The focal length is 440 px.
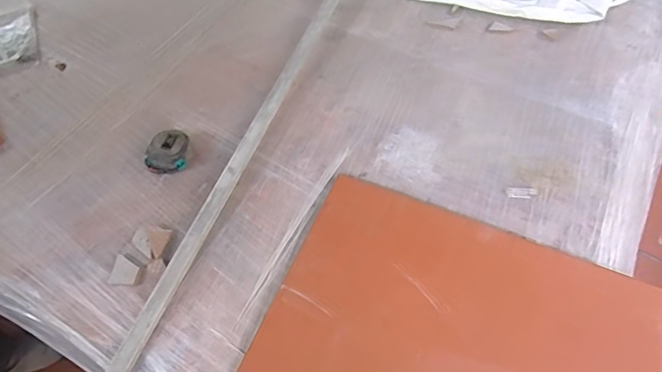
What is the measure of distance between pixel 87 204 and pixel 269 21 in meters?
0.498

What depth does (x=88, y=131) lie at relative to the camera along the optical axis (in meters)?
0.789

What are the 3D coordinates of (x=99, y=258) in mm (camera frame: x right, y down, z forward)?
(-347, 109, 676)

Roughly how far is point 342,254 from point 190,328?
232 millimetres

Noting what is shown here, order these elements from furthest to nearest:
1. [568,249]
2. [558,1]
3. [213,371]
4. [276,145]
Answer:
[558,1] → [276,145] → [568,249] → [213,371]

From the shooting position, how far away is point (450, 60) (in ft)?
2.779

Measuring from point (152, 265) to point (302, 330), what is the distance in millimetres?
245

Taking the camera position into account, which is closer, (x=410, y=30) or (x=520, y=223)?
(x=520, y=223)

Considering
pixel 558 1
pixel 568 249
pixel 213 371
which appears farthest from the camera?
pixel 558 1

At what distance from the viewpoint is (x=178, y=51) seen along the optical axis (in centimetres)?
87.6

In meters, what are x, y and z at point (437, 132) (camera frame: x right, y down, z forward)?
(0.185, -0.092, 0.764)

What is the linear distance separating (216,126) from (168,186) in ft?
0.462

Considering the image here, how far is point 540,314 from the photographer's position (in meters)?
0.577

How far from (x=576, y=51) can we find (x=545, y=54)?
0.062 metres

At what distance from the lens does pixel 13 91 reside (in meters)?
0.843

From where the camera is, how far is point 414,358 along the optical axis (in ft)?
1.881

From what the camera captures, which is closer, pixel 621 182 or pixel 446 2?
pixel 621 182

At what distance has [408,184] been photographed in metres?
0.716

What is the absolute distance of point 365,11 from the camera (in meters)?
0.931

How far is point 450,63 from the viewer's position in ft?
2.767

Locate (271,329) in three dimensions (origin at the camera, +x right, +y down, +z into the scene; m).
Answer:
(-0.079, 0.193, 0.594)

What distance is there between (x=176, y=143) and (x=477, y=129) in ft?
1.662

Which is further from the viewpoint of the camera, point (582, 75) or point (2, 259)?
point (582, 75)
